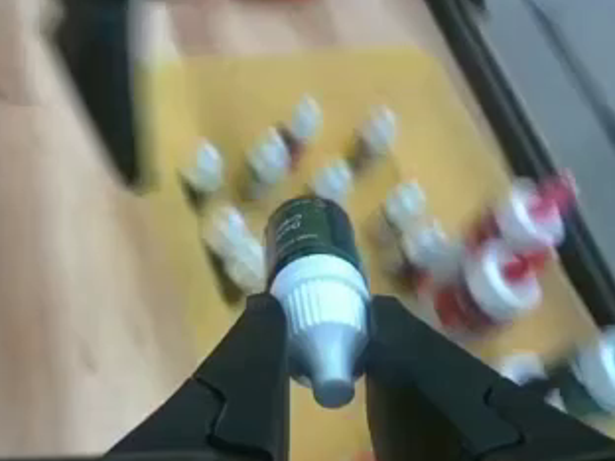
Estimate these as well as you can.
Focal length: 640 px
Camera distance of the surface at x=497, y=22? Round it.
Depth: 216 cm.
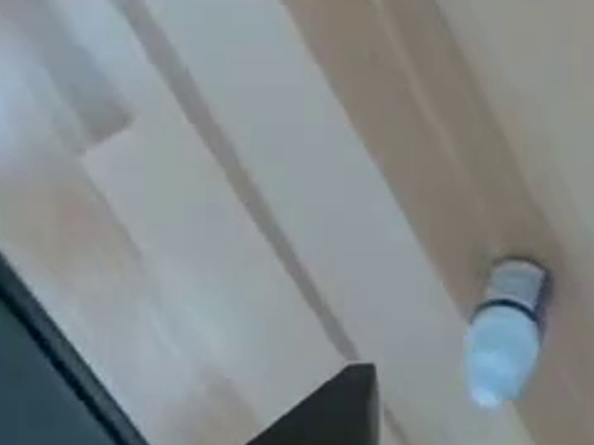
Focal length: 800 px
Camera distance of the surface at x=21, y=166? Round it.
Depth: 27 cm.
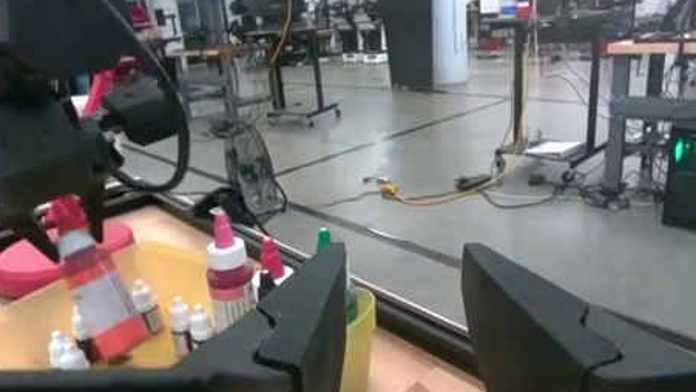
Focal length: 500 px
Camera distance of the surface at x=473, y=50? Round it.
Depth: 570 cm.
